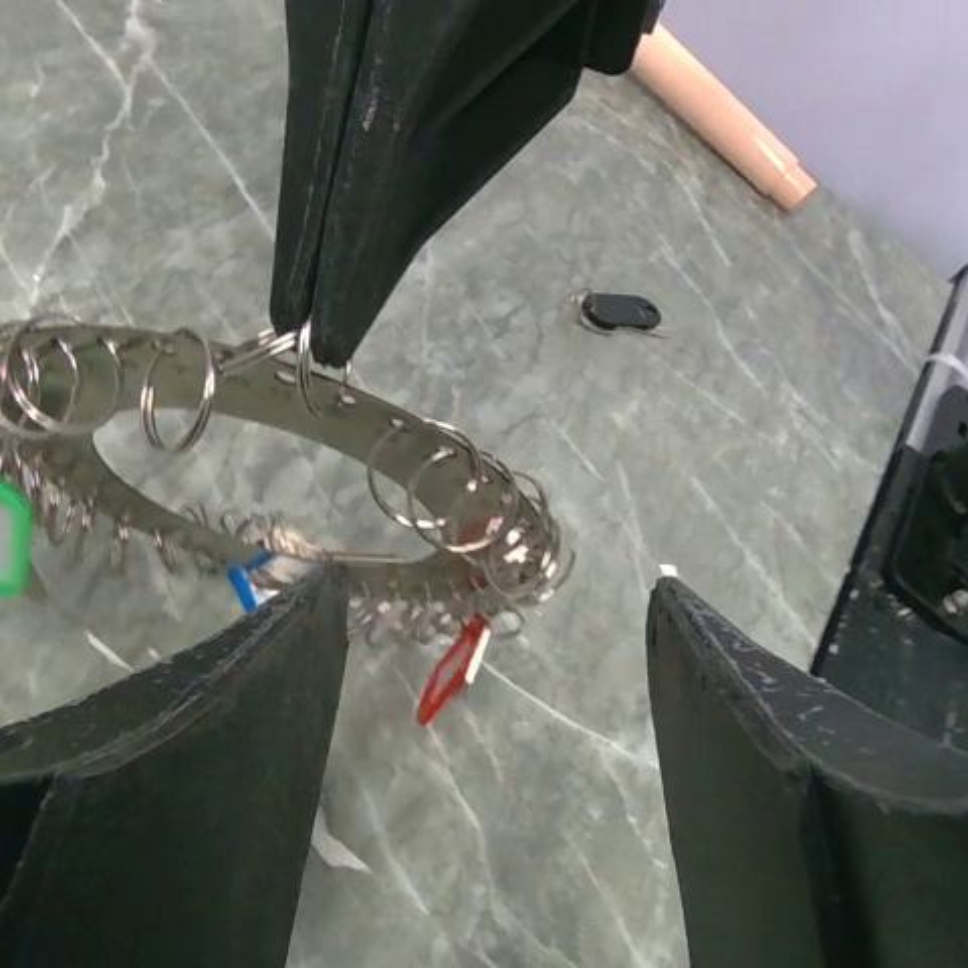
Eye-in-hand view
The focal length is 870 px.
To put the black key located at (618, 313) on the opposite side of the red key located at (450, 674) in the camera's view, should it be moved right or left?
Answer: Left
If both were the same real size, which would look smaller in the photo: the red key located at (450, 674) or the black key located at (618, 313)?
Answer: The black key
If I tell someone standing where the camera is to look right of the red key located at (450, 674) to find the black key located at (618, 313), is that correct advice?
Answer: Yes
